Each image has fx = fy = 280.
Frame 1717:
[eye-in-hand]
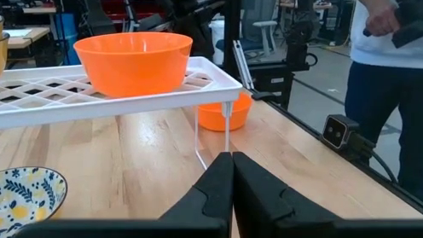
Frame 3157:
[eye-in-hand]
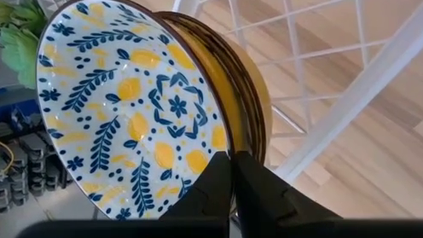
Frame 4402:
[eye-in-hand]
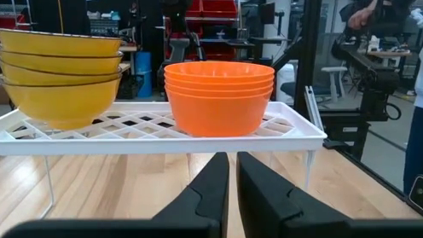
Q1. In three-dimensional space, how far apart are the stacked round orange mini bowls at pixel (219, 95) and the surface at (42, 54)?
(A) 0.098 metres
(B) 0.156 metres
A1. B

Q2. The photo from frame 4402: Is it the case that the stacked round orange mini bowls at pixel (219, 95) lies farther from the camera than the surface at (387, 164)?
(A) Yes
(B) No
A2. B

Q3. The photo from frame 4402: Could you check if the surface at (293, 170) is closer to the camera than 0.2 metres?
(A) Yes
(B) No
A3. B

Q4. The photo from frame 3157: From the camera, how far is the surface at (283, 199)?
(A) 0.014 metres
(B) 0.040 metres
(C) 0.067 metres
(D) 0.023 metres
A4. C

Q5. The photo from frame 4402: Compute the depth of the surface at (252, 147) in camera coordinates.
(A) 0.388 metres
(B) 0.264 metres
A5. B

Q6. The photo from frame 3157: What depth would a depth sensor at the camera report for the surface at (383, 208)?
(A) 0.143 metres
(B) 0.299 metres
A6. B

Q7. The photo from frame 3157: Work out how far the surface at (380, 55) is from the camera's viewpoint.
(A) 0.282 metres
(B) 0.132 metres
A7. B

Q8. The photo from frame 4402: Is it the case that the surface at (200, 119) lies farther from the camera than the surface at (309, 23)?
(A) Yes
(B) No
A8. B

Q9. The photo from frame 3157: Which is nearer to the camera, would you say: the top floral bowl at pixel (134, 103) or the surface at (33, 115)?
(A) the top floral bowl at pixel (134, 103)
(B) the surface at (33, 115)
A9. A

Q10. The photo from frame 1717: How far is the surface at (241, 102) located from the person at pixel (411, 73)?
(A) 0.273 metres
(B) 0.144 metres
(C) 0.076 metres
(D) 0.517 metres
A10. D

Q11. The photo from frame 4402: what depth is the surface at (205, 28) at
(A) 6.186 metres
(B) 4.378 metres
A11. B

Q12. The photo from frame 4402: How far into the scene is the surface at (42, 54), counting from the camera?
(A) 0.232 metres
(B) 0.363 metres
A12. A

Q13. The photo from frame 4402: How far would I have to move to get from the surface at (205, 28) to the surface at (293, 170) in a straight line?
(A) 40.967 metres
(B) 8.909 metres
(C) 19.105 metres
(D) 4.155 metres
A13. D

